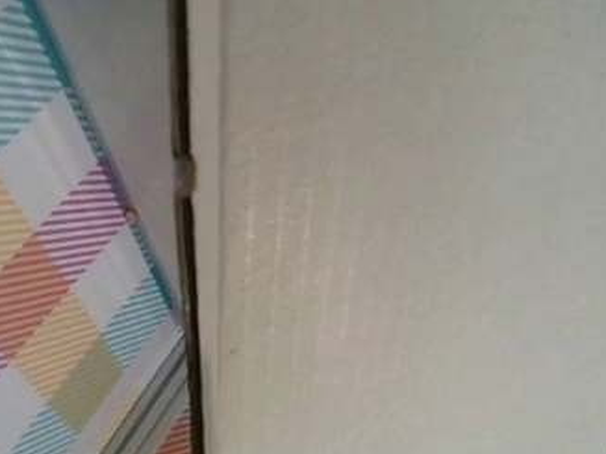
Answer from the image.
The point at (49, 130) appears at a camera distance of 56.4cm.
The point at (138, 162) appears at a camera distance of 57.5cm.
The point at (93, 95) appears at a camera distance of 53.1cm.
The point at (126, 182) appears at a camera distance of 61.2cm.
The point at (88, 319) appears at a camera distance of 69.9cm.
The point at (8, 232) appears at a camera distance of 56.1cm.
